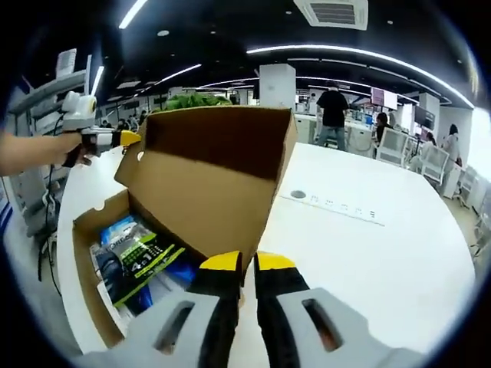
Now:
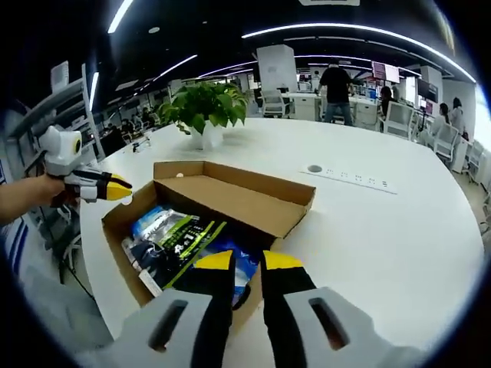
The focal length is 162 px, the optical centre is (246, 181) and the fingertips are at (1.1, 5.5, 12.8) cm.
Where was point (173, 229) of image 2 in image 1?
[135, 245]
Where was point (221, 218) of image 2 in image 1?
[180, 244]
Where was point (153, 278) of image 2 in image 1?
[108, 292]
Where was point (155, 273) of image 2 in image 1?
[110, 287]
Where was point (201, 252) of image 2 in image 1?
[157, 275]
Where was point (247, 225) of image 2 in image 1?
[202, 255]
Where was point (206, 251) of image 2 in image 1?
[163, 274]
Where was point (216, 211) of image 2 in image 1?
[176, 235]
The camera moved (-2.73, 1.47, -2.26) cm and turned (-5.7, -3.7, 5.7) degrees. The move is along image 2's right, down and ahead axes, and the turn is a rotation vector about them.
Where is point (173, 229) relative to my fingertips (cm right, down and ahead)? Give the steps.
Match in image 1: (135, 245)
Lens distortion: too large to triangulate
Depth ≈ 22.5 cm
Right of the camera ≈ -11.3 cm
Down from the camera ≈ 7.5 cm
Offset = (right, down, depth) - fingertips = (-11.3, 7.5, 22.5) - (1.1, 5.5, 12.8) = (-12.4, 2.0, 9.7) cm
Between the fingers? no
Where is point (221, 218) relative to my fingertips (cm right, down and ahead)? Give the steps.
Match in image 1: (180, 244)
Lens distortion: too large to triangulate
Depth ≈ 20.9 cm
Right of the camera ≈ -3.3 cm
Down from the camera ≈ 5.0 cm
Offset = (right, down, depth) - fingertips = (-3.3, 5.0, 20.9) - (1.1, 5.5, 12.8) = (-4.4, -0.5, 8.1) cm
Between the fingers? no
